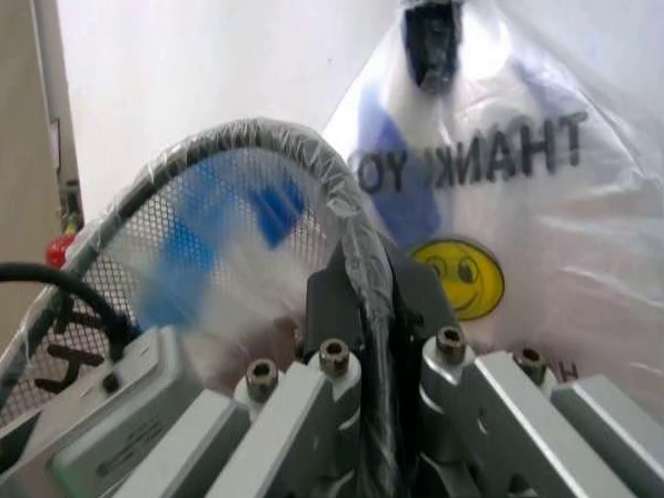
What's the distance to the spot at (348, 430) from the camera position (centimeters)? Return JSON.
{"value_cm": 8.6}
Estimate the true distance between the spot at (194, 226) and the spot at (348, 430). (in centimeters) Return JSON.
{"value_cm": 13.3}
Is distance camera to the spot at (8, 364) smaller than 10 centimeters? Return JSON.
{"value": false}
